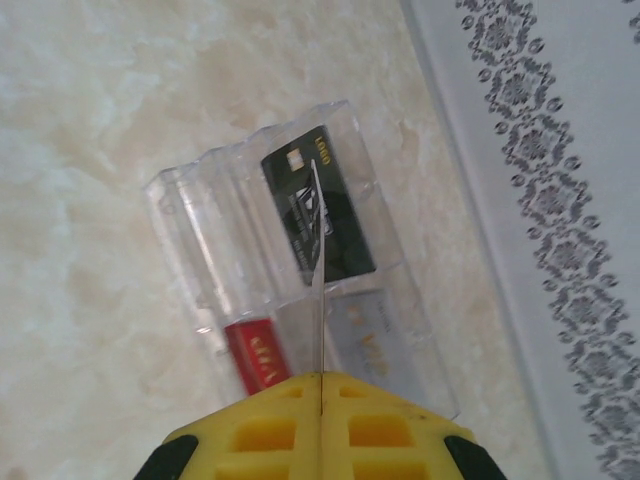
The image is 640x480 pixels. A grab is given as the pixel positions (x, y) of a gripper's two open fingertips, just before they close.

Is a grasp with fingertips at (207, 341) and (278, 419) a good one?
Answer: No

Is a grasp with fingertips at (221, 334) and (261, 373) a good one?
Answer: No

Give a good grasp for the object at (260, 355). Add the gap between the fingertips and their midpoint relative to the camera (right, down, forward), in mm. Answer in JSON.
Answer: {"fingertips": [[210, 308], [283, 382]], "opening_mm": 73, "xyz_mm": [-48, 68, 262]}

